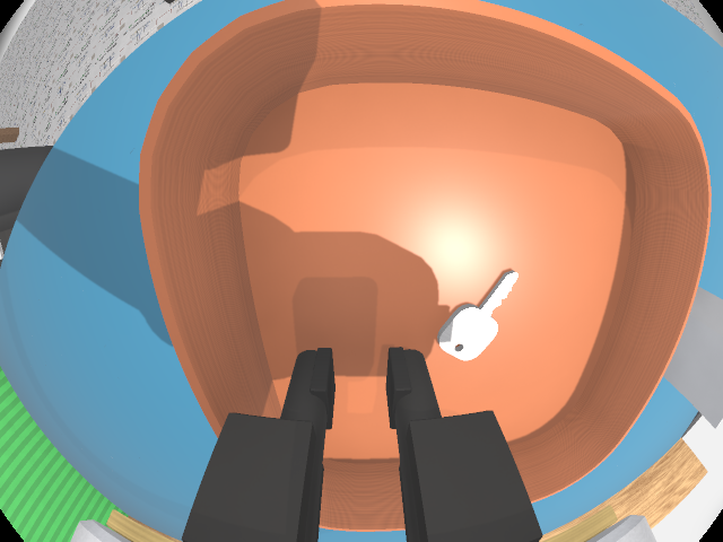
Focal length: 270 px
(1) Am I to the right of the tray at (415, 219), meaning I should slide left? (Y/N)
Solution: N.
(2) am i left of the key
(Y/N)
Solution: Y.
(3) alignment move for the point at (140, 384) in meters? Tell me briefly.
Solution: 0.155 meters to the left and 0.053 meters down.
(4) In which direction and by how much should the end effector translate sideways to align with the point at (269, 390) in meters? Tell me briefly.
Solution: Something like 0.042 meters to the left.
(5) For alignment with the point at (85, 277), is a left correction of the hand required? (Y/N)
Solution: Y.
